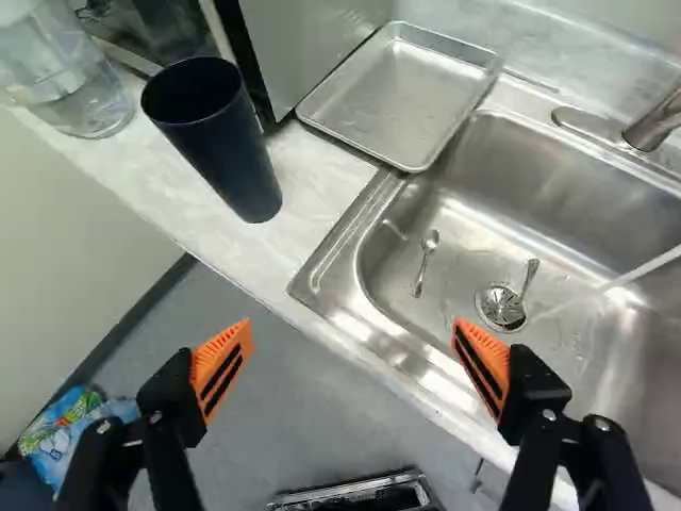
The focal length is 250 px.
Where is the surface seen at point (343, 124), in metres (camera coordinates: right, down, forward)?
(-0.013, -0.234, 0.416)

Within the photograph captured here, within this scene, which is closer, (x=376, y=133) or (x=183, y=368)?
(x=183, y=368)

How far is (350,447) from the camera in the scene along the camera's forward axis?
0.931m

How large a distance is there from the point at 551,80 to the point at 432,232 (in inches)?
13.37

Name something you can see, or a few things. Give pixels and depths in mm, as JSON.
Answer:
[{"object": "dark tumbler", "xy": [216, 132], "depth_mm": 212}, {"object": "metal utensil", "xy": [527, 280], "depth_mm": 538}, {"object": "metal tray", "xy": [400, 96], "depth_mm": 440}, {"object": "drain", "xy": [500, 310], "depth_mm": 523}]

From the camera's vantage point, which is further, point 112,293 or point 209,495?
point 112,293

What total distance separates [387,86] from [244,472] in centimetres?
123.2

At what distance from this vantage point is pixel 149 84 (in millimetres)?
213

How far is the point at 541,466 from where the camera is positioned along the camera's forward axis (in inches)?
3.34

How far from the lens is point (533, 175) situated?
1.540 ft

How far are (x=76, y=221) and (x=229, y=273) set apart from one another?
2.563 ft

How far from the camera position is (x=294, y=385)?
3.289ft

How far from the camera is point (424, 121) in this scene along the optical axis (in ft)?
1.358

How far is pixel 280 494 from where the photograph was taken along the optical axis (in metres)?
0.880

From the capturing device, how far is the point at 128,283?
0.982 metres

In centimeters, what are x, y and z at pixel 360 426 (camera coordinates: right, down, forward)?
(3.4, 60.9, 95.6)

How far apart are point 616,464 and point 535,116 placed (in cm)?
52.1

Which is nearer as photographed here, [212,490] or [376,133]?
[376,133]
